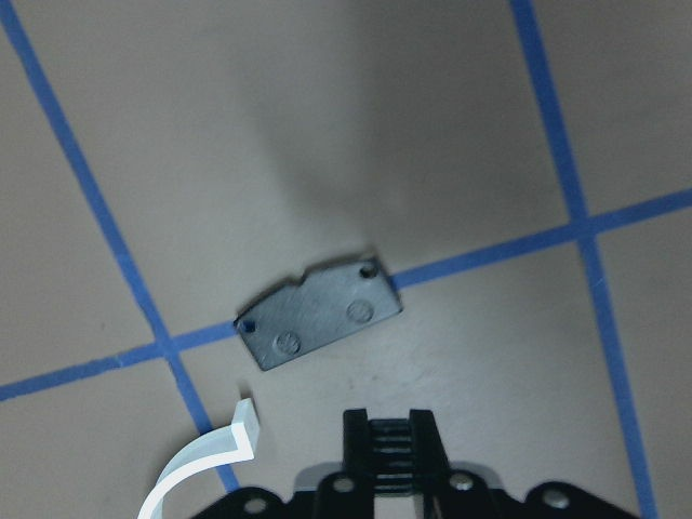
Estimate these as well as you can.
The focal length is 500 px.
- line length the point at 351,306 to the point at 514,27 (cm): 15
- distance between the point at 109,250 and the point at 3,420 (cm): 12
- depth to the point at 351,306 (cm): 26
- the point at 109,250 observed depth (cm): 25
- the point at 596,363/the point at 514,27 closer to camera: point at 514,27
